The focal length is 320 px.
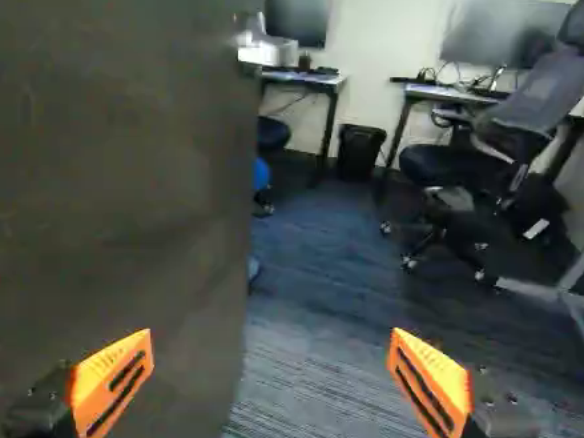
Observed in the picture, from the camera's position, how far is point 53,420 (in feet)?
0.307

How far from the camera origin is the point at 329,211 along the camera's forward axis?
2.333m

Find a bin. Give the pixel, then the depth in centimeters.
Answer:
[361, 151], 278.0 centimeters

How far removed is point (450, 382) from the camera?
0.130m

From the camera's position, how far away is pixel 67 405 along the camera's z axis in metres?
0.101

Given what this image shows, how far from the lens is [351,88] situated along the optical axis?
2828 millimetres

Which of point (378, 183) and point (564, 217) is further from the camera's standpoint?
point (378, 183)

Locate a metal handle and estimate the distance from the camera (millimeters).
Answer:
[260, 47], 482 millimeters

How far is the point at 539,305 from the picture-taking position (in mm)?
1659

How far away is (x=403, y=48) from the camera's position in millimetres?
2610

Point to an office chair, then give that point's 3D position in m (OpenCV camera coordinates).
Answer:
[511, 128], at (0.867, -0.349, 1.399)

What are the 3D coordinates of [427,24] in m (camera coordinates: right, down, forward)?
(0.933, -1.335, 2.507)

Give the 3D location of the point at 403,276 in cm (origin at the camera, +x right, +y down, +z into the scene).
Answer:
(59.8, 31.6, 174.2)

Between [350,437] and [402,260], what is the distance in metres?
1.129

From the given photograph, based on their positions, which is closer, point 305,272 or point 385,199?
point 305,272

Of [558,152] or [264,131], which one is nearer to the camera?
[264,131]

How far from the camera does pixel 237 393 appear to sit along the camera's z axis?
1.010 metres

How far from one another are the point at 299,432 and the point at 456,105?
2387 mm

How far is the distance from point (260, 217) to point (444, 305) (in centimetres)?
119.2

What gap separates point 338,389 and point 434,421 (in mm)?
1098

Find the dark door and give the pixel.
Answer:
(39, 201)
